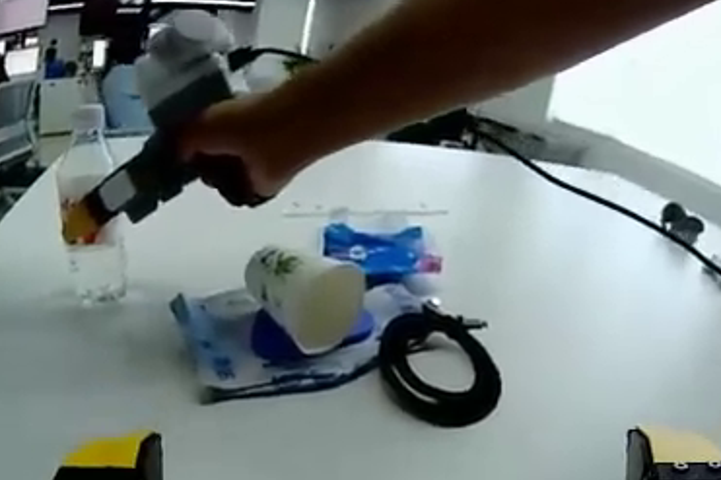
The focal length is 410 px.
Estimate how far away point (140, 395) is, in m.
0.24
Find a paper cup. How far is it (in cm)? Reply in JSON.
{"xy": [309, 294], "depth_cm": 28.9}
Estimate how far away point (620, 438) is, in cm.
27.9
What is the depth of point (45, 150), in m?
3.33
